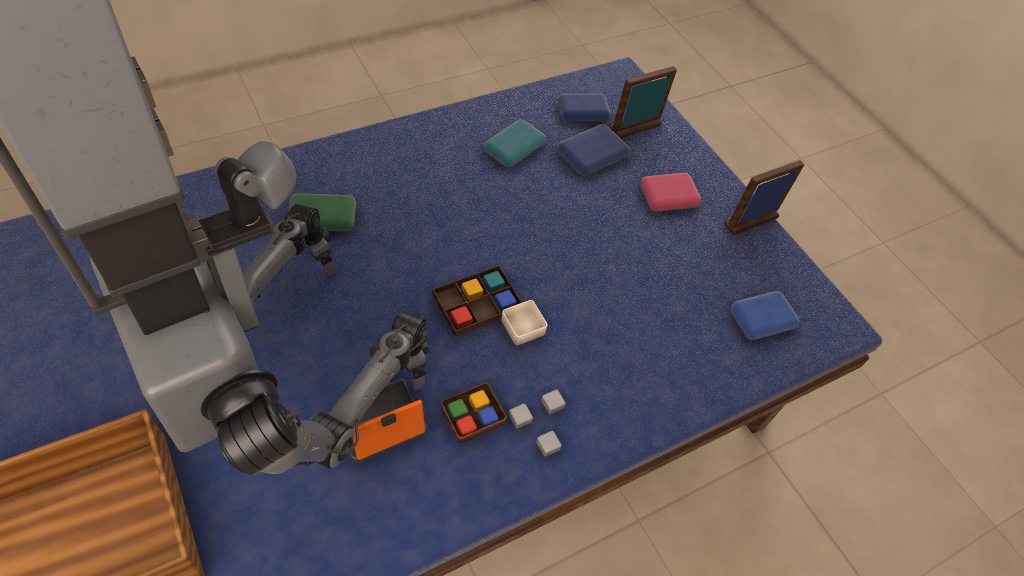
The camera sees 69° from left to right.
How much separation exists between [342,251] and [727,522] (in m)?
1.638

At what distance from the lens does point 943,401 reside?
3046 mm

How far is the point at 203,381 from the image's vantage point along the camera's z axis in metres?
1.200

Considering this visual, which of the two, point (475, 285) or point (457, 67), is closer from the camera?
point (475, 285)

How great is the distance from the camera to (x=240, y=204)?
1158 millimetres

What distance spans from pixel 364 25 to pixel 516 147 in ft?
6.188

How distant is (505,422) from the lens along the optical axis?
1964mm

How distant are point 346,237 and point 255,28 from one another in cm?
194.0

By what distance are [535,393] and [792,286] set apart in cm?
92.1

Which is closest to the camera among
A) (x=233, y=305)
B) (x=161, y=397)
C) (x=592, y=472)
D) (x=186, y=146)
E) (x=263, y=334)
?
(x=161, y=397)

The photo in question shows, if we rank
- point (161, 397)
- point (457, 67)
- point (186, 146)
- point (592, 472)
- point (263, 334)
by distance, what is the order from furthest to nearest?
point (457, 67) > point (186, 146) > point (263, 334) > point (592, 472) > point (161, 397)

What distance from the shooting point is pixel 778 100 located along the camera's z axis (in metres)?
4.075

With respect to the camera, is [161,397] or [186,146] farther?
[186,146]

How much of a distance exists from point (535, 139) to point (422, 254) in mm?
602

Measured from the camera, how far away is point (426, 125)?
102.42 inches

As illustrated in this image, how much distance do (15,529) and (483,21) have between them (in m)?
3.397

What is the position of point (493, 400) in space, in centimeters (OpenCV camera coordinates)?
(-4.9, 30.0, 199.6)

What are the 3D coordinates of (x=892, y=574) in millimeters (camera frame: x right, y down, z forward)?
(1327, 999, 2607)

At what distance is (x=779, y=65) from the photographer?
4.261 metres

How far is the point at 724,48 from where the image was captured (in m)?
4.303

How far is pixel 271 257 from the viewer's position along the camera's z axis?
187.6cm

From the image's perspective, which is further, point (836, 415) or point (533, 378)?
point (836, 415)

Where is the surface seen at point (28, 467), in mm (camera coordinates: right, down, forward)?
(-1083, 402, 1674)
